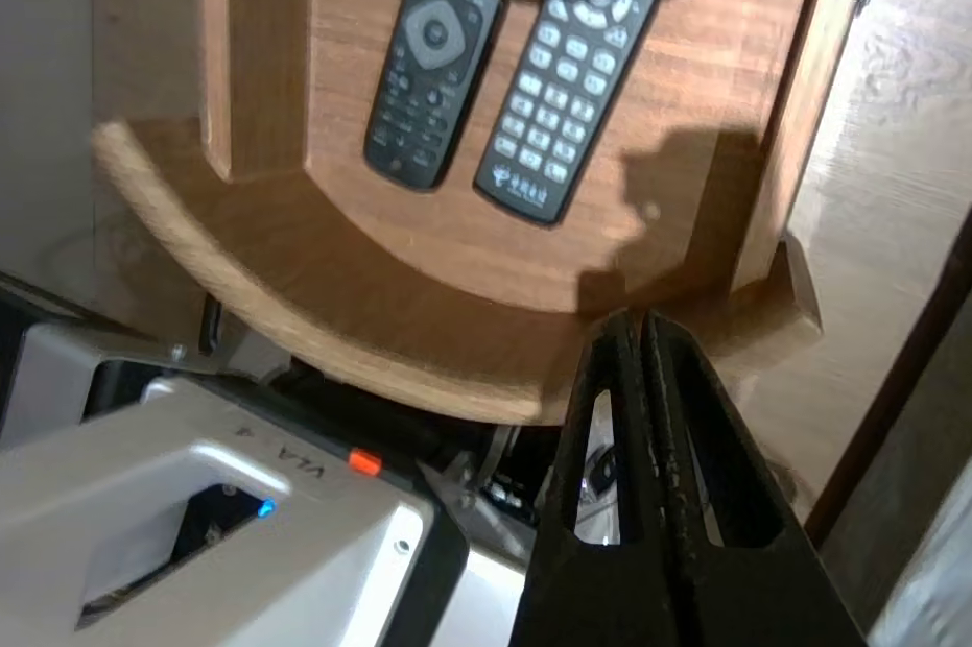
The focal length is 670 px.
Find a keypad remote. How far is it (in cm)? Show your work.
Pixel: (593, 22)
Edges: (521, 59), (612, 100)
Size in the image = √((612 - 521)² + (100 - 59)²) = 100 px
Actual size ≈ 4.9 cm
Distance from the camera = focal length · actual size / size in the image = 670 · 4.9 / 100 = 32.8 cm
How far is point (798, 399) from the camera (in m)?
0.83
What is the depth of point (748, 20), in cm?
30.5
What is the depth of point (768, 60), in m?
0.31
